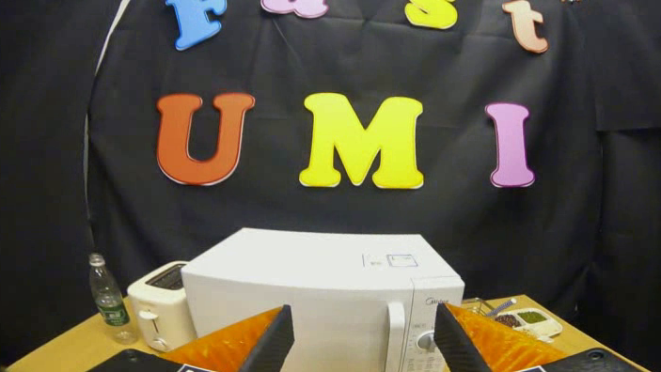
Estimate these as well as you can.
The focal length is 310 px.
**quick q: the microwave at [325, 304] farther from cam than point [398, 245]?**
no

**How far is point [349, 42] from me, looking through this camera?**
around 78.4 centimetres

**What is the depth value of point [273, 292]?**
around 36.5 centimetres

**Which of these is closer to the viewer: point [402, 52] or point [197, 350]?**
point [197, 350]

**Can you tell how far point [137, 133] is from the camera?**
around 74.2 centimetres

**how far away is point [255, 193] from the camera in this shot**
around 78.6 centimetres

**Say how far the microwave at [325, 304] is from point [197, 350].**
around 28.9 centimetres

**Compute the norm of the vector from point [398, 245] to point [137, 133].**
around 78.3 centimetres

